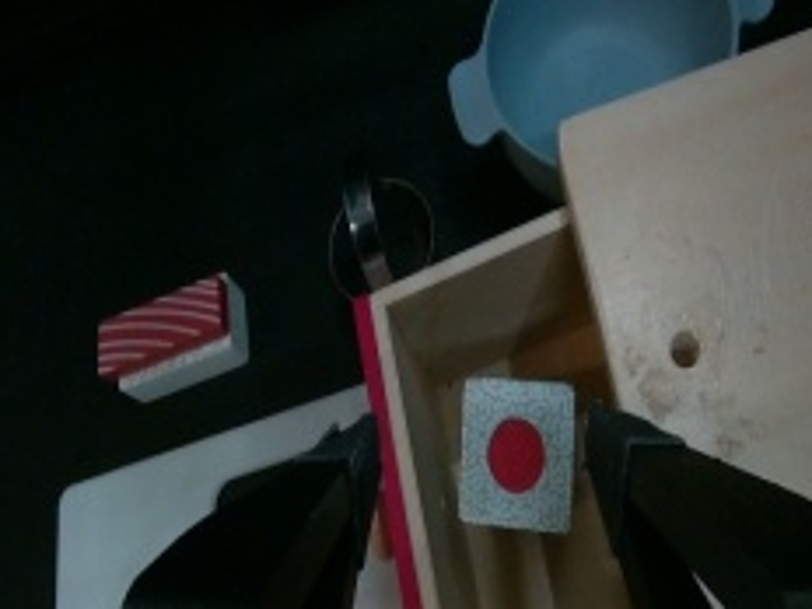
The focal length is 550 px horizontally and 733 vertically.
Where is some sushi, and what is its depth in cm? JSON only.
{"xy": [516, 449], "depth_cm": 18.6}
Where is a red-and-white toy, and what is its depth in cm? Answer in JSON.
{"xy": [169, 330], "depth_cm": 31.4}
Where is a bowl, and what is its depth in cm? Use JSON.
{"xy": [617, 22], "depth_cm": 32.8}
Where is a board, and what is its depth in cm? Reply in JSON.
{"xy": [117, 537], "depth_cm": 31.5}
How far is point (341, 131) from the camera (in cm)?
35.8
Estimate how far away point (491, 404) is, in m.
0.19
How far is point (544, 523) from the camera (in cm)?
18.2
